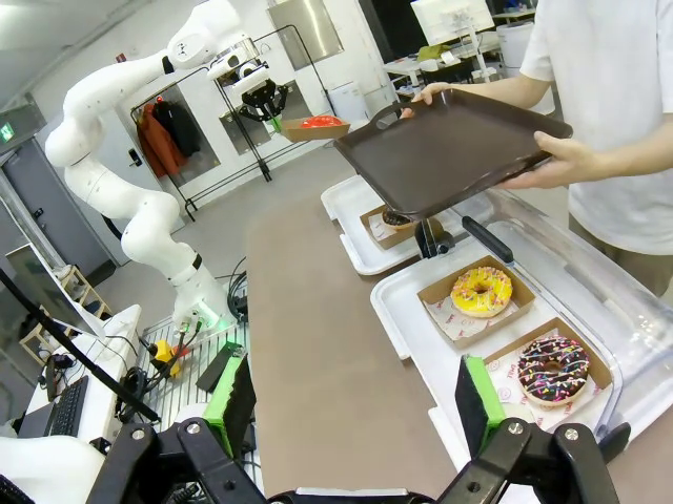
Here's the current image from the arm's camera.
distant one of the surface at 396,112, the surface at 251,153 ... the surface at 251,153
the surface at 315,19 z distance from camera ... 3.50 m
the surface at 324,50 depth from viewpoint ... 3.69 m
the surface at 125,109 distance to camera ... 3.44 m
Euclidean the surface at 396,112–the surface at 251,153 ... 3.58 m
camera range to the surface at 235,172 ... 4.11 m
